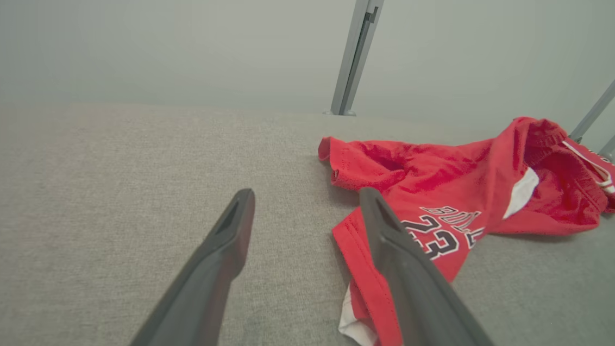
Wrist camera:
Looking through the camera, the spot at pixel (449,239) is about 16.7 centimeters away.
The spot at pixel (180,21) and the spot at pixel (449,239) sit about 62.0 centimeters from each other.
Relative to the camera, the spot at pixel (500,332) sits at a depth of 17.6 centimeters.
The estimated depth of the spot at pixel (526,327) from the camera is 18.2 centimeters.
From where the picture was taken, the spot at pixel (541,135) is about 26.2 centimeters away.
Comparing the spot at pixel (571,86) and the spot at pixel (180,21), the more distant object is the spot at pixel (571,86).
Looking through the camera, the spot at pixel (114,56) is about 54.7 centimeters away.
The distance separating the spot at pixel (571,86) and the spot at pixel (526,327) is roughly 108.9 centimeters.
